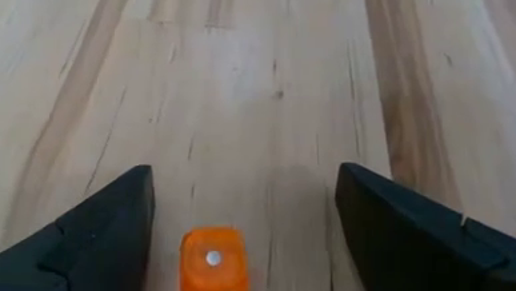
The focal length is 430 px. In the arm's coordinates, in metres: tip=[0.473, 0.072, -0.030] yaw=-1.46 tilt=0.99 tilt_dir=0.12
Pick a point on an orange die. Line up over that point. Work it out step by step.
Orange die: at (212, 266)
Spot straight below the gripper: (251, 188)
Error right in the picture: about -0.010 m
Error up in the picture: about -0.023 m
Picture right, in the arm's axes = (cos(yaw), sin(yaw)) = (cos(-1.46), sin(-1.46)) = (0.111, -0.994)
Picture up, in the arm's axes = (-sin(yaw), cos(yaw)) = (0.994, 0.111)
Move = error right * picture right + error up * picture up = -0.010 * (0.111, -0.994) + (-0.023) * (0.994, 0.111) = (-0.024, 0.007) m
New position = tip + move = (0.473, 0.072) + (-0.024, 0.007) = (0.449, 0.079) m
Distance to move = sqrt((-0.024)^2 + 0.007^2) = 0.025 m
Lined up to begin with (within 0.02 m)? 0.025 >= 0.02, so no
